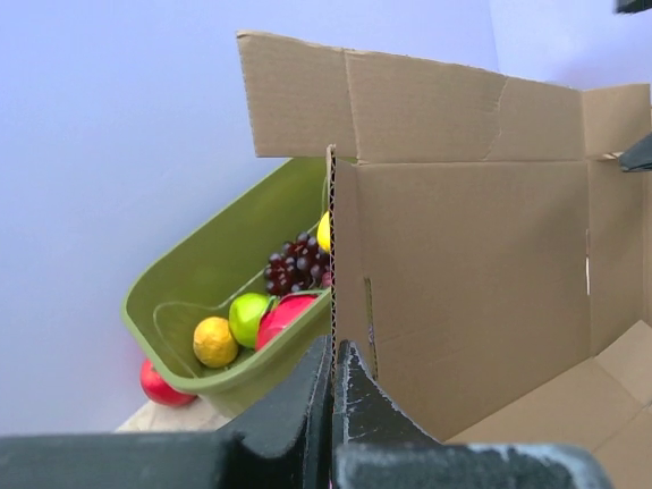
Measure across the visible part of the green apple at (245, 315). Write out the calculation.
True size ≈ 6.3 cm
Edge pixels: (237, 341), (253, 293)
Size in pixels = √((253 - 237)² + (341 - 293)²) = 51 px
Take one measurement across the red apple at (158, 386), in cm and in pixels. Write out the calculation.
True size ≈ 6.5 cm
Edge pixels: (141, 373), (182, 404)
Size in pixels = √((182 - 141)² + (404 - 373)²) = 51 px
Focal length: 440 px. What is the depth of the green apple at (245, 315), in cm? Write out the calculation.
Distance from the camera = focal length · true size / size in pixels = 440 · 6.3 / 51 = 54.4 cm
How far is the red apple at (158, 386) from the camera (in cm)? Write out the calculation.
Distance from the camera = focal length · true size / size in pixels = 440 · 6.5 / 51 = 56.1 cm
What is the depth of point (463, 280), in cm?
28.5
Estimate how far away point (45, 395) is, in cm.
53.7
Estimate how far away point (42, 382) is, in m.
0.530
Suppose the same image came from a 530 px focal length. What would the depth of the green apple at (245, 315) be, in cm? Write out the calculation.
Distance from the camera = focal length · true size / size in pixels = 530 · 6.3 / 51 = 65.5 cm
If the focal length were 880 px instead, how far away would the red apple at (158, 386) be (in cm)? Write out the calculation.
Distance from the camera = focal length · true size / size in pixels = 880 · 6.5 / 51 = 112.2 cm
